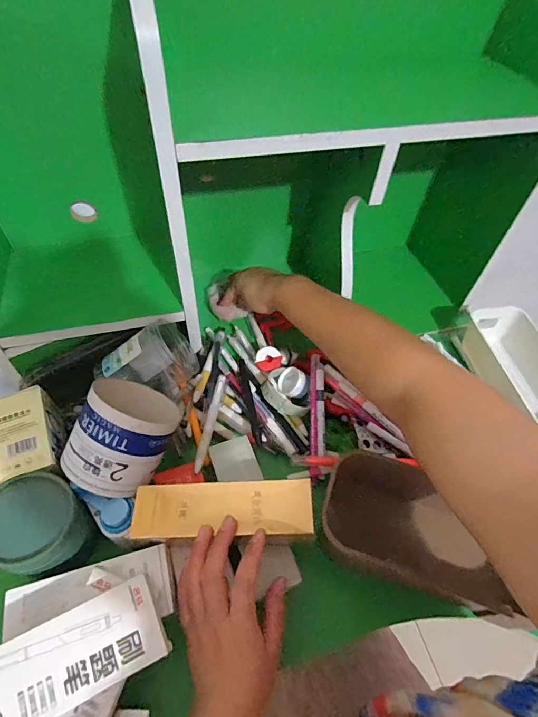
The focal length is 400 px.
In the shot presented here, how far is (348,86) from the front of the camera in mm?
632

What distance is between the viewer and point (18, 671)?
0.296 m

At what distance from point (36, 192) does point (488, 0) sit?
0.613 metres

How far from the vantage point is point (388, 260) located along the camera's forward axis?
2.541 ft

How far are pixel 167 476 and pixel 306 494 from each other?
0.167 m

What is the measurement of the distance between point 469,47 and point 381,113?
14.6cm

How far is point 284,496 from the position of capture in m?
0.384

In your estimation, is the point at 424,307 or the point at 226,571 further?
the point at 424,307

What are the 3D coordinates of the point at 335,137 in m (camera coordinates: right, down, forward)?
(0.063, -0.209, 0.377)

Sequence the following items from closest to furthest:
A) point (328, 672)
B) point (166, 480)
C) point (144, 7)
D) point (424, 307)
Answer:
point (144, 7) < point (166, 480) < point (328, 672) < point (424, 307)

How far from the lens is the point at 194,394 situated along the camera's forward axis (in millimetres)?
506

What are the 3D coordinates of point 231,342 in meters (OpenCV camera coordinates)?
(-0.056, -0.023, 0.590)

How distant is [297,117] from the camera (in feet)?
2.249

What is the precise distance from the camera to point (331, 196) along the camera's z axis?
62.1 centimetres

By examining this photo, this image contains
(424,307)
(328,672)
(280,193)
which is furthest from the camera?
(424,307)

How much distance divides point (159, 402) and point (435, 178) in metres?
0.568

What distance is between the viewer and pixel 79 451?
38.8 centimetres

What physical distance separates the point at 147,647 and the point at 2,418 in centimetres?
27.3

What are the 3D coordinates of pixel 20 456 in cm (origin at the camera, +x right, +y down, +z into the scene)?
(-25.4, 10.0, 40.8)

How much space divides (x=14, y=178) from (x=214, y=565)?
20.93 inches

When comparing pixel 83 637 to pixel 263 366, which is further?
pixel 263 366

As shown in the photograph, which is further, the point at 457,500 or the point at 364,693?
the point at 364,693

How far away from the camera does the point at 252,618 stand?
337mm
